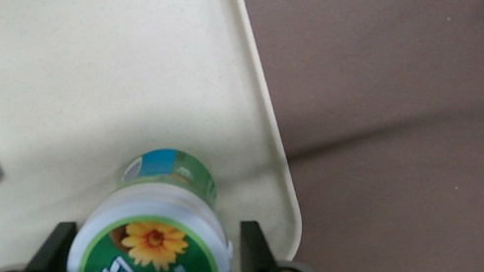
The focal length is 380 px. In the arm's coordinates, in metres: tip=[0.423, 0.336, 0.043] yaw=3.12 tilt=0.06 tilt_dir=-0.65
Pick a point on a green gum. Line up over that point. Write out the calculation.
Green gum: at (149, 264)
Going straight down, the gripper lands at: (161, 233)
Gap right in the picture ≈ 0.001 m
Gap up in the picture ≈ 0.005 m (measured in the arm's xy plane; from this camera angle, the point appears below the landing spot)
Picture right, in the arm's axes = (cos(yaw), sin(yaw)) = (cos(3.12), sin(3.12)) = (-1.000, 0.022)
Picture up, in the arm's axes = (-sin(yaw), cos(yaw)) = (-0.022, -1.000)
Move = gap right * picture right + gap up * picture up = 0.001 * (-1.000, 0.022) + 0.005 * (-0.022, -1.000) = (-0.001, -0.005) m
Target = tip + move = (0.423, 0.336) + (-0.001, -0.005) = (0.422, 0.331) m
Length of the move = sqrt((-0.001)^2 + (-0.005)^2) = 0.005 m
Lined up before moving (within 0.02 m)? 0.005 < 0.02, so yes
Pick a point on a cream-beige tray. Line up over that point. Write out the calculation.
Cream-beige tray: at (112, 12)
Going straight down, the gripper lands at: (161, 233)
Gap right in the picture ≈ -0.028 m
Gap up in the picture ≈ 0.096 m
Picture right, in the arm's axes = (cos(yaw), sin(yaw)) = (cos(3.12), sin(3.12)) = (-1.000, 0.022)
Picture up, in the arm's axes = (-sin(yaw), cos(yaw)) = (-0.022, -1.000)
Move = gap right * picture right + gap up * picture up = -0.028 * (-1.000, 0.022) + 0.096 * (-0.022, -1.000) = (0.026, -0.097) m
Target = tip + move = (0.423, 0.336) + (0.026, -0.097) = (0.449, 0.239) m
Length of the move = sqrt(0.026^2 + (-0.097)^2) = 0.100 m
Lined up before moving (within 0.02 m)? 0.100 >= 0.02, so no
